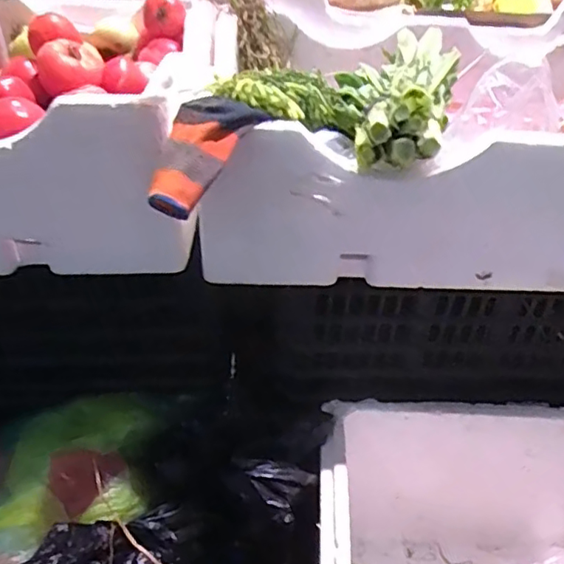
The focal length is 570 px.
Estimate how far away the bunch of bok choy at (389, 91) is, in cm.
54.6
